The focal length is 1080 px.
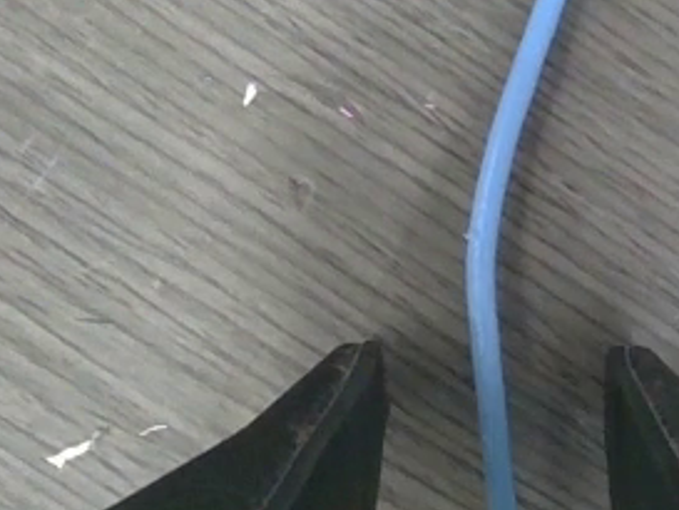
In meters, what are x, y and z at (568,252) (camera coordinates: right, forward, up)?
(0.032, 0.147, 0.000)

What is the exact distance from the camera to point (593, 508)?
5.92 inches

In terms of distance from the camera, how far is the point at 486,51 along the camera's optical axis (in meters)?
0.145

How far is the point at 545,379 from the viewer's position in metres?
0.149

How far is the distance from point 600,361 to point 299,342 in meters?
0.042

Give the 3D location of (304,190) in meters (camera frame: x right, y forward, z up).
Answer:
(-0.004, 0.152, 0.009)

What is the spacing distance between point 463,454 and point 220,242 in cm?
4.5

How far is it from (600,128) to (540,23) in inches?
0.65

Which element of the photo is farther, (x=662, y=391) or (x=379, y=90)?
(x=379, y=90)

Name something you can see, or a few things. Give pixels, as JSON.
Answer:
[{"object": "light-blue wire hanger", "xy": [483, 274]}]

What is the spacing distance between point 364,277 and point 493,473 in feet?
0.107

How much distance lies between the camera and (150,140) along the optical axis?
0.154m

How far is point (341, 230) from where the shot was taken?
151mm

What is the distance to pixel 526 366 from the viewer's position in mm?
150

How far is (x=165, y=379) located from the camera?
0.158m

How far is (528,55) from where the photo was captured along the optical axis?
0.142m

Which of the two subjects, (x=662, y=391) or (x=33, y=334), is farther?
(x=33, y=334)
